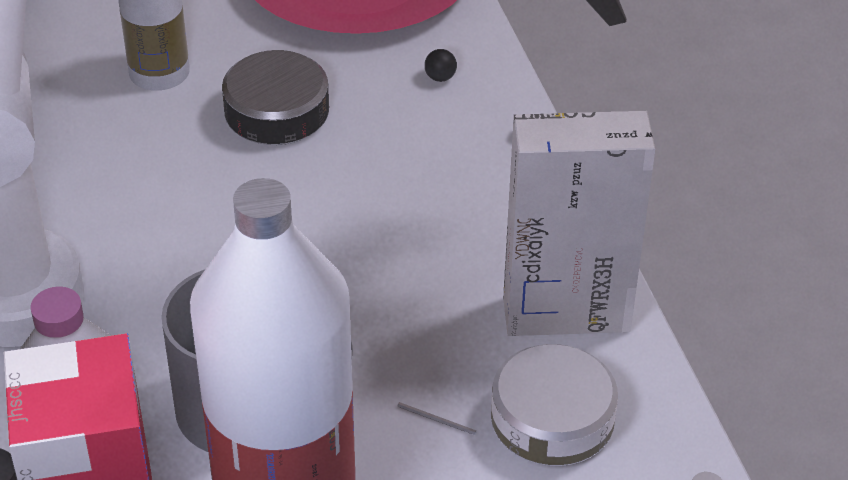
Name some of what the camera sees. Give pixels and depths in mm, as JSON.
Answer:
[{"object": "can", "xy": [554, 404], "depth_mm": 1183}]

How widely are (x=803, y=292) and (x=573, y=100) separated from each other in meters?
0.518

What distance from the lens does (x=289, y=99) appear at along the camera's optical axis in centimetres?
140.0

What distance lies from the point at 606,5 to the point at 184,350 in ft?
1.164

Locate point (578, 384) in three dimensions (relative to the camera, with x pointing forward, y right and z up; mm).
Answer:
(1195, 104, -98)

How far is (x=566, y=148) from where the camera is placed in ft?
3.764

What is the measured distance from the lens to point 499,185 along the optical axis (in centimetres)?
138.3

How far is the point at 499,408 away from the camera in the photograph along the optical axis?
118.4 centimetres

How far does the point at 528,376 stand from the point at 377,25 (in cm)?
41.9

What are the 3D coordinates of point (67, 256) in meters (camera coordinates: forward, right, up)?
(1.276, -0.257, -0.012)

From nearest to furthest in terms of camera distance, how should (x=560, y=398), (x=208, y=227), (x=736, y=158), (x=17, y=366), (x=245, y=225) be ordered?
(x=245, y=225)
(x=17, y=366)
(x=560, y=398)
(x=208, y=227)
(x=736, y=158)

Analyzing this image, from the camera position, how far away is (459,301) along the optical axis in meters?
1.296

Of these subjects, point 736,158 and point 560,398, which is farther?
point 736,158

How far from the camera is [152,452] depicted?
1.196m

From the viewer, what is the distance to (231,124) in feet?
4.647

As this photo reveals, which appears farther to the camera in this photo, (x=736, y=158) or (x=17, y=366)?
(x=736, y=158)

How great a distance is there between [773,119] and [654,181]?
249mm

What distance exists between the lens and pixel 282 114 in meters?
1.390
